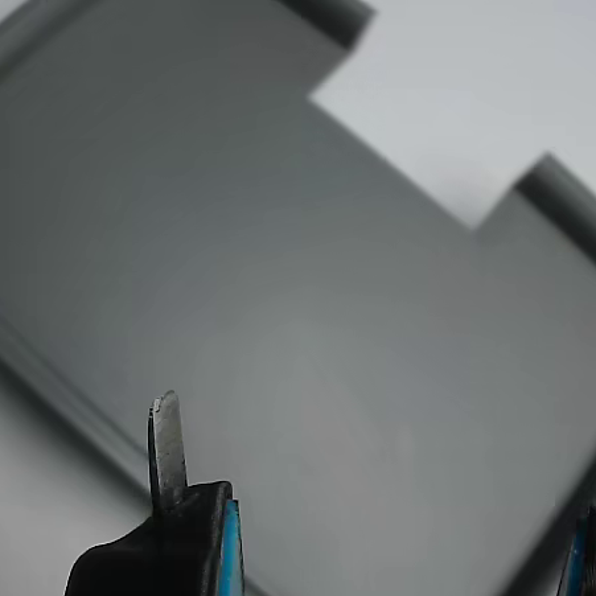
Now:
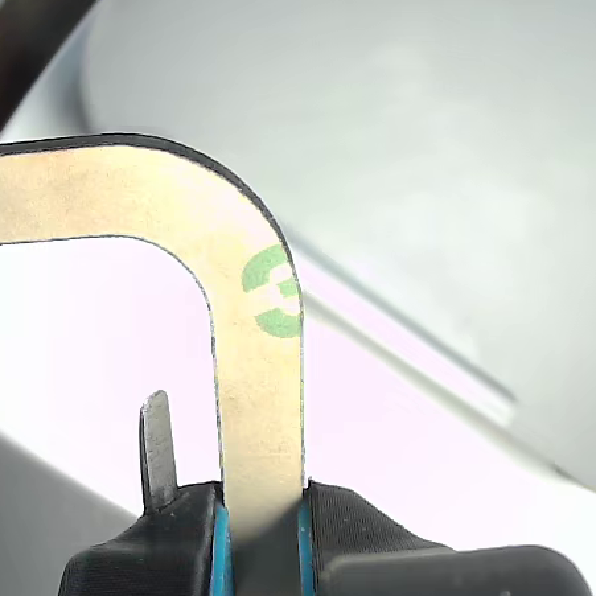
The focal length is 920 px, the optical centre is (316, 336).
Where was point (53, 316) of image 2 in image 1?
out of view
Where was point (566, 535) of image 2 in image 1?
out of view
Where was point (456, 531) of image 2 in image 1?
out of view
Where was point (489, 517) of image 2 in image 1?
out of view
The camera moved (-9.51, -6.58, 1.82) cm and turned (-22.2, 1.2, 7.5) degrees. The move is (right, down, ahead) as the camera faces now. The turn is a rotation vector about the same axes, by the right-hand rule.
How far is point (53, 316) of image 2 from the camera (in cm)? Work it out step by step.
In image 1: out of view, so can't triangulate
Estimated depth: about 25.3 cm
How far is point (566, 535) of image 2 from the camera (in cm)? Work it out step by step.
In image 1: out of view, so can't triangulate
Estimated depth: about 31.2 cm
